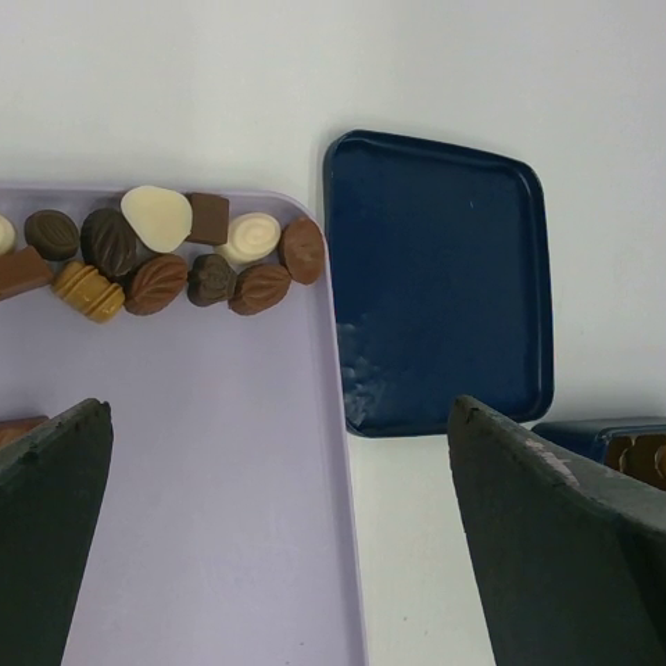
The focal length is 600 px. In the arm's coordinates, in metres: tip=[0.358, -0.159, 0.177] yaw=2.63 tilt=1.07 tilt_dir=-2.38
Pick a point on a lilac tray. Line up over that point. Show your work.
Lilac tray: pixel (229, 459)
Going straight down, the gripper lands at: (123, 406)
Gap right in the image ≈ 0.056 m
Gap up in the image ≈ -0.028 m
Image right, in the arm's axes = (cos(yaw), sin(yaw)) = (cos(2.63), sin(2.63)) = (-0.872, 0.490)
Image up, in the arm's axes = (-sin(yaw), cos(yaw)) = (-0.490, -0.872)
Move = gap right * image right + gap up * image up = 0.056 * (-0.872, 0.490) + (-0.028) * (-0.490, -0.872) = (-0.035, 0.052) m
Target = tip + move = (0.358, -0.159) + (-0.035, 0.052) = (0.323, -0.107) m
Length of the move = sqrt((-0.035)^2 + 0.052^2) = 0.063 m
Already lined up (within 0.02 m)? 0.063 >= 0.02, so no
